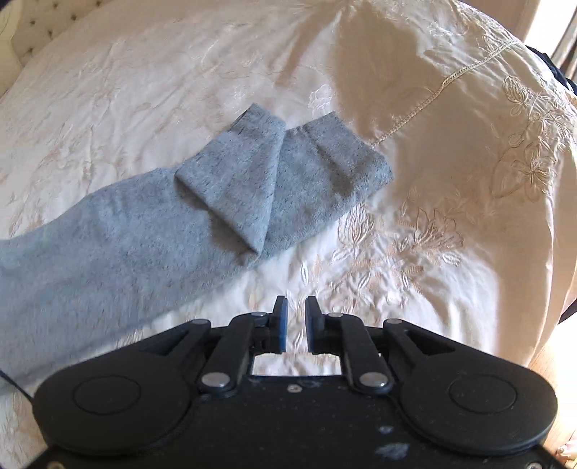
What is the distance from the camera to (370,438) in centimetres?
3.9

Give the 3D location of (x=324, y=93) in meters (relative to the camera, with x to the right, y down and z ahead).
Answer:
(0.036, -0.190, 0.316)

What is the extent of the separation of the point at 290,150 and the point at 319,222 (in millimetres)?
91

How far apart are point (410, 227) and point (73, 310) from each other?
13.90 inches

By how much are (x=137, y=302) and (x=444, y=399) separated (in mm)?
243

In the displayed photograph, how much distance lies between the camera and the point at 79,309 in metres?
0.20

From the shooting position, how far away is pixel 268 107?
1.025 ft

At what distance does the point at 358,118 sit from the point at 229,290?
240mm

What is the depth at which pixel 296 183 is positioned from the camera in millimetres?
261

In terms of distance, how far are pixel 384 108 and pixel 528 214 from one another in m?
0.21

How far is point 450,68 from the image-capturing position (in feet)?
0.88

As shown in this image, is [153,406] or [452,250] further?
[452,250]

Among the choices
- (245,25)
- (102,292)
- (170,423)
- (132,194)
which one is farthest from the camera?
(245,25)

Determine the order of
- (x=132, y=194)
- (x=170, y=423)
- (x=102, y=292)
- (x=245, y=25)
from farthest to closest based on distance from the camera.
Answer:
(x=245, y=25) → (x=132, y=194) → (x=102, y=292) → (x=170, y=423)

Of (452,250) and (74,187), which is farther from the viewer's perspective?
(74,187)

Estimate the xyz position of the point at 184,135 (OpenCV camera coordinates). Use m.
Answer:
(-0.141, -0.130, 0.301)

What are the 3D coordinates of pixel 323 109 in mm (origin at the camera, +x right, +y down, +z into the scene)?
(33, -160, 305)

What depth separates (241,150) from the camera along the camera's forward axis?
28.4cm

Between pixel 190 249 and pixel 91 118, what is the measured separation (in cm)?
35.6

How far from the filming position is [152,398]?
1.77 inches

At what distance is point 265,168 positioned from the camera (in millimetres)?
271

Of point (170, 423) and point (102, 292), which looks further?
point (102, 292)

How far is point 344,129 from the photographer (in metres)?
0.29
